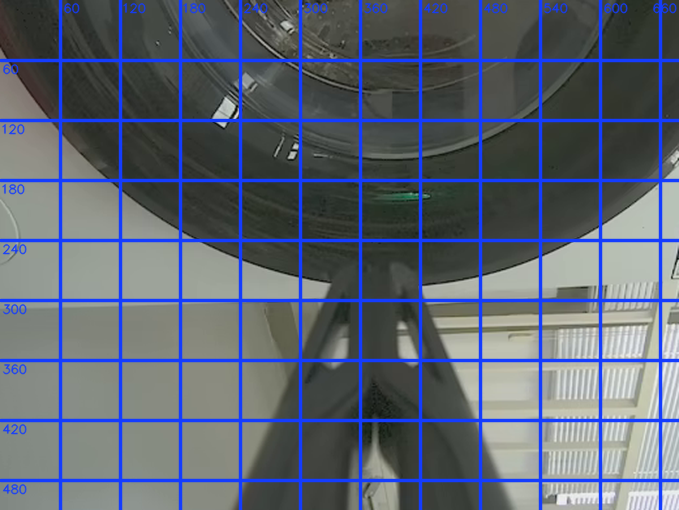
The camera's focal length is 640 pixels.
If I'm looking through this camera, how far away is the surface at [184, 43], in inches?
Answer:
17.4 in
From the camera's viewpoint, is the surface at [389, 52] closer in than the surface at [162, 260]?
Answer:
Yes
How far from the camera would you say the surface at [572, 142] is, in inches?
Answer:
17.3 in
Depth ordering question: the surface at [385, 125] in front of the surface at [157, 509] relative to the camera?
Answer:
Yes
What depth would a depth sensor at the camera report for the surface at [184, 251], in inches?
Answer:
20.8 in
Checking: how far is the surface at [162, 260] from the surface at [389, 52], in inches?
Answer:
9.8 in
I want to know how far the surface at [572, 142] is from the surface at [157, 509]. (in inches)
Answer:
39.4 in
